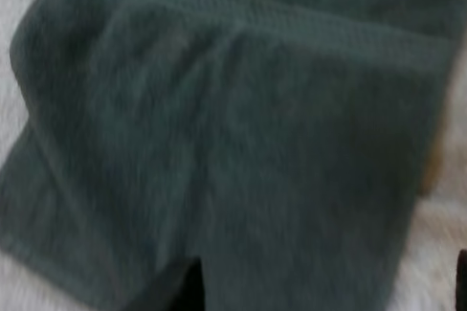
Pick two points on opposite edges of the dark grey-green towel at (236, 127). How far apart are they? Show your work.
Actual size ≈ 29.9 cm
Endpoints: (18, 81), (423, 168)
Apparent size = √((423 - 18)² + (168 - 81)²) = 414 px
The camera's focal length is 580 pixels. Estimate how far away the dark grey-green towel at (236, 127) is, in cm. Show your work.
Distance from the camera = focal length × actual size / apparent size = 580 × 29.9 / 414 = 41.9 cm
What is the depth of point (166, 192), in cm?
40.3
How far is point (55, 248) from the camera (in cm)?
41.7
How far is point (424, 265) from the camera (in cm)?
37.0
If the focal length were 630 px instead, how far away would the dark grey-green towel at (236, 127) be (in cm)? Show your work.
Distance from the camera = focal length × actual size / apparent size = 630 × 29.9 / 414 = 45.5 cm
